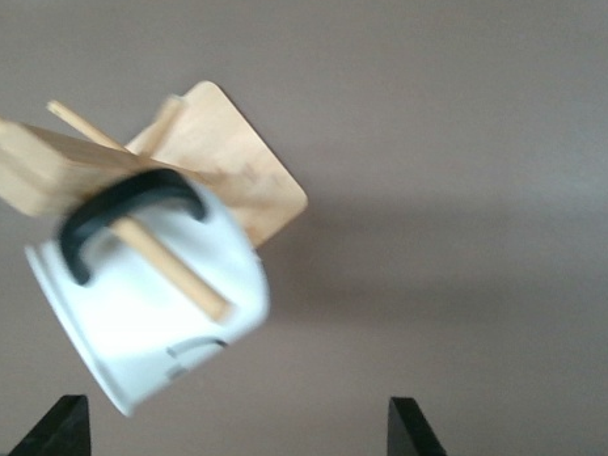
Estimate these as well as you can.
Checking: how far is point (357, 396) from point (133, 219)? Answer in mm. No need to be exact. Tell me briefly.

The distance is about 390 mm.

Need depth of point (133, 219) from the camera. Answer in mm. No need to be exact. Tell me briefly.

196 mm, roughly.

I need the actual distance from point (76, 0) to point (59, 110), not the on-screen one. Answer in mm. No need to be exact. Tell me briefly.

Roughly 226 mm.

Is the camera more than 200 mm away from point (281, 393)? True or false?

true

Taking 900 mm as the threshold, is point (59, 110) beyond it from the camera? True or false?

false

